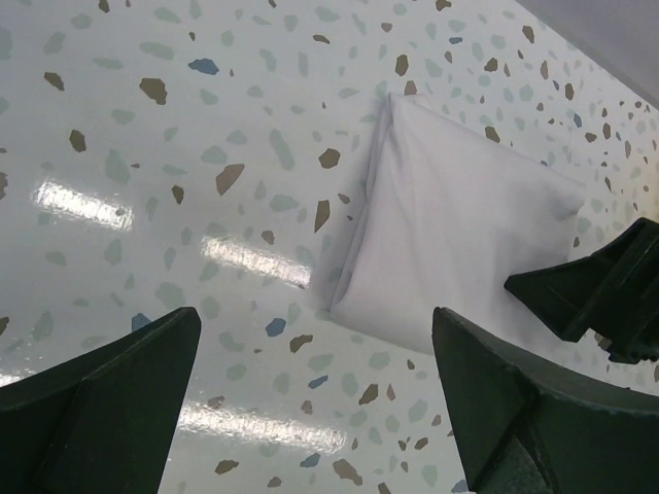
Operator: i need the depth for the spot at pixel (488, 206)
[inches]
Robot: 14.3 inches, roughly.
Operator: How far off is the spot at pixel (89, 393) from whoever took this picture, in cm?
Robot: 8.1 centimeters or so.
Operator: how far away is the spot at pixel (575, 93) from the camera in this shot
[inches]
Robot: The depth is 17.1 inches.
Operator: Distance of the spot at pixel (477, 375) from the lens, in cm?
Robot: 10.4 centimeters or so.
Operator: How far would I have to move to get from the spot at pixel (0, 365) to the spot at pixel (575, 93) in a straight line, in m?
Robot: Looks like 0.553 meters.
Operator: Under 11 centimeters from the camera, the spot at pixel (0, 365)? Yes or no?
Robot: no
